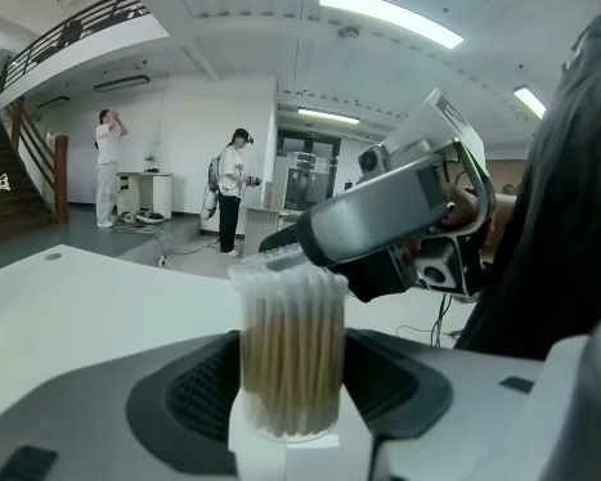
(1) Depth check: is the point at (269, 205) in front of the point at (267, 94) from the camera's point of view? Reply YES or NO.
Solution: YES
(2) which is nearer, the point at (310, 202) or the point at (425, 93)
Solution: The point at (425, 93), I think.
(3) Could you tell me how far apart the point at (425, 93) and the point at (269, 205) really are?
Solution: About 3.04 m.
(4) Could you estimate how far the point at (187, 80) is from the camera?
Solution: 2.33 m or so.
(5) How distant is the point at (267, 94) from the point at (187, 80)?
Solution: I'd say 1.41 m.
